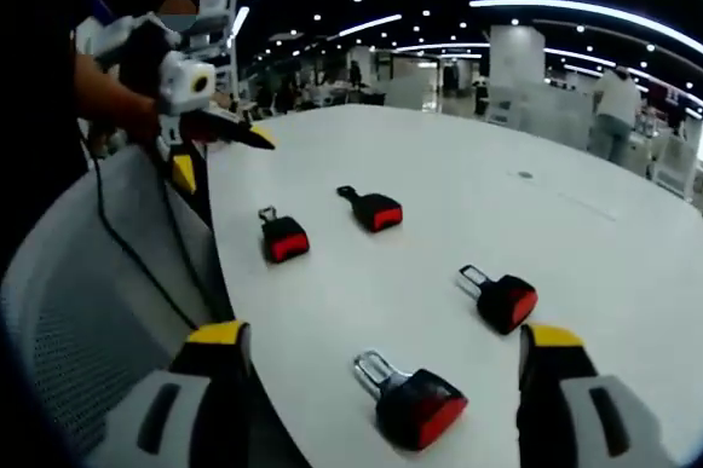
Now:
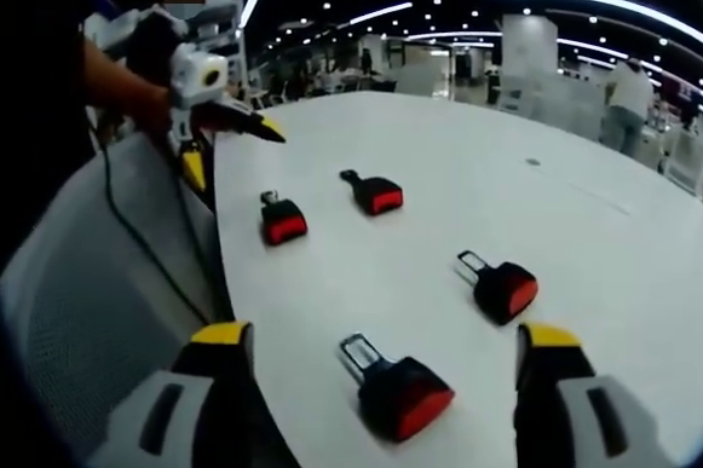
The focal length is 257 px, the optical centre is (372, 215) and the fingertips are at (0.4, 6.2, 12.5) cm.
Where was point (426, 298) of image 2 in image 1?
[431, 312]
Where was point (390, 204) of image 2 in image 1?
[390, 221]
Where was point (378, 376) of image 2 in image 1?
[393, 390]
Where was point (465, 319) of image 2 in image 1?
[469, 332]
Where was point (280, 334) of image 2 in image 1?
[290, 352]
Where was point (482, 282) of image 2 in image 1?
[484, 295]
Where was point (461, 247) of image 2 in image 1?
[462, 261]
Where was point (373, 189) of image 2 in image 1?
[372, 205]
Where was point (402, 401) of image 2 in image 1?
[419, 412]
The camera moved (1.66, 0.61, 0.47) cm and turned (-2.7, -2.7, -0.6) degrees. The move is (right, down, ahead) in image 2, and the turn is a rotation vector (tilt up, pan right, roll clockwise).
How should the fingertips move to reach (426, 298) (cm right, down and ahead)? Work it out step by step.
Same point in image 1: (431, 312)
Lens distortion: too large to triangulate
Estimated depth ≈ 22.5 cm
Right of the camera ≈ 5.0 cm
Down from the camera ≈ 7.6 cm
Offset = (right, down, depth) - fingertips = (5.0, 7.6, 22.5) - (0.4, 6.2, 12.5) = (4.6, 1.4, 10.0) cm
If I closed now, would that point be between the fingertips? no
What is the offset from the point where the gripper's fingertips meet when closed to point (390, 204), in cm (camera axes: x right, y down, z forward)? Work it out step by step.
Same point in image 1: (390, 221)
Lens distortion: too large to triangulate
Estimated depth ≈ 34.3 cm
Right of the camera = (x - centre x) × depth / focal length = (390 - 372) × 34.3 / 257 = 2.4 cm
Down from the camera = (y - centre y) × depth / focal length = (204 - 215) × 34.3 / 257 = -1.5 cm
Offset = (right, down, depth) - fingertips = (2.4, -1.5, 34.3) - (0.4, 6.2, 12.5) = (2.0, -7.7, 21.8) cm
If I closed now, would that point be between the fingertips? no
